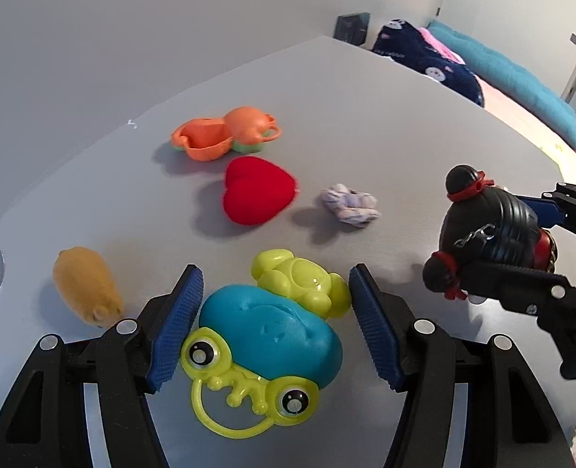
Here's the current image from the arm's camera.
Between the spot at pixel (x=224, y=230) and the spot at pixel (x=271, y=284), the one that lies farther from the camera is the spot at pixel (x=224, y=230).
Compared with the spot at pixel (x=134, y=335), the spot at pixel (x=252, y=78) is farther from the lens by 214 mm.
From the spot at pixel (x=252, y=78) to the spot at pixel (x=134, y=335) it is 296 mm.
